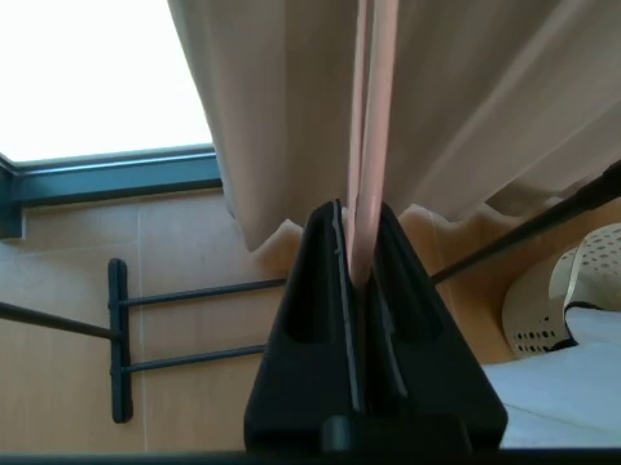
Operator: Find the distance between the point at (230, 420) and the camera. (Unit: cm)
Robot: Around 100.7 cm
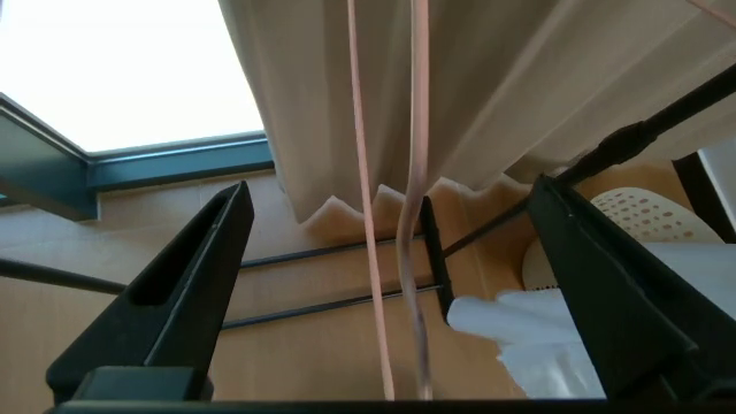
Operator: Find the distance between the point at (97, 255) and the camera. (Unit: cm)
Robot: Around 108.9 cm
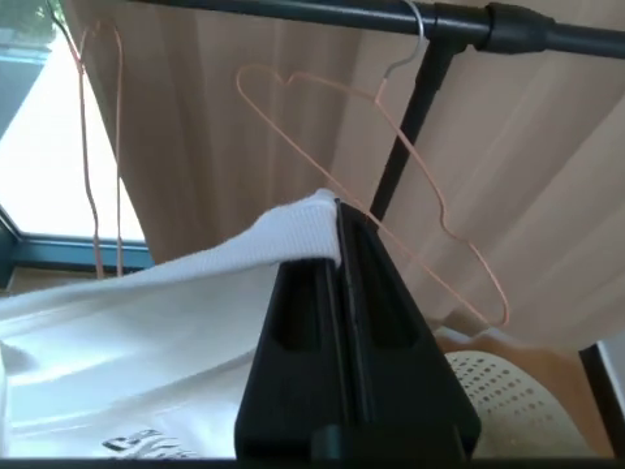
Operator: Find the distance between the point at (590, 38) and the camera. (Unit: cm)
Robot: Around 31.4 cm
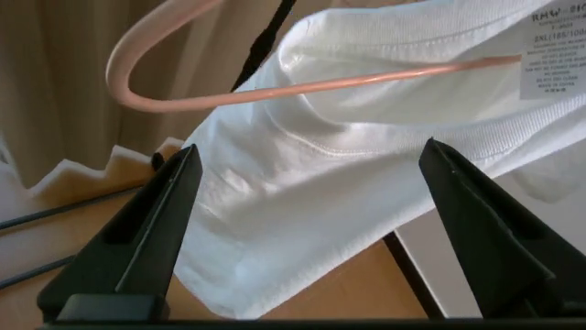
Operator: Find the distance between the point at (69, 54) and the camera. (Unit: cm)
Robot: Around 64.1 cm
